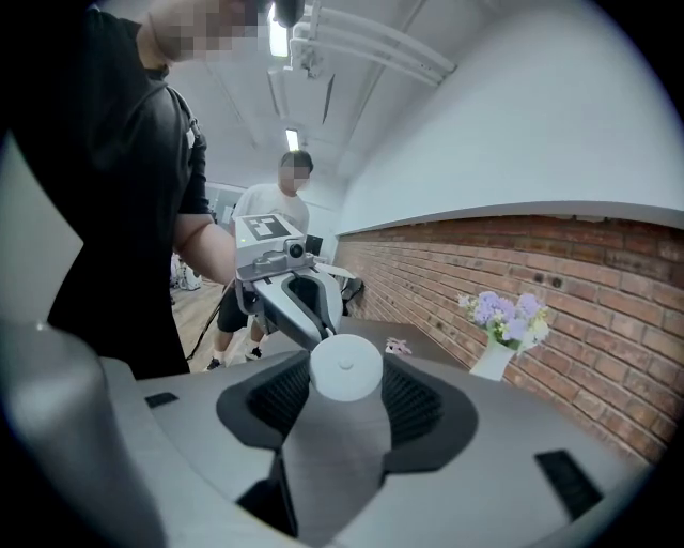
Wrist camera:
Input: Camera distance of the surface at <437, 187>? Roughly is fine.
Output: Roughly 79 centimeters
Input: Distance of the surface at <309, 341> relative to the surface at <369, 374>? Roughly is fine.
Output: Roughly 6 centimeters
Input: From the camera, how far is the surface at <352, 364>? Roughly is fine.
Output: Roughly 10 centimeters
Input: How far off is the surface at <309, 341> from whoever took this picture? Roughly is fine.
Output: Roughly 13 centimeters
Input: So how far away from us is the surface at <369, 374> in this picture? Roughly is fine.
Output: Roughly 9 centimeters
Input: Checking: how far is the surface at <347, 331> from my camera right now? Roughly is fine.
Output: Roughly 69 centimeters
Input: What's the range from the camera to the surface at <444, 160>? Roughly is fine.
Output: Roughly 75 centimeters
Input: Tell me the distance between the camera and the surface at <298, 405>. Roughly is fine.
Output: Roughly 8 centimeters
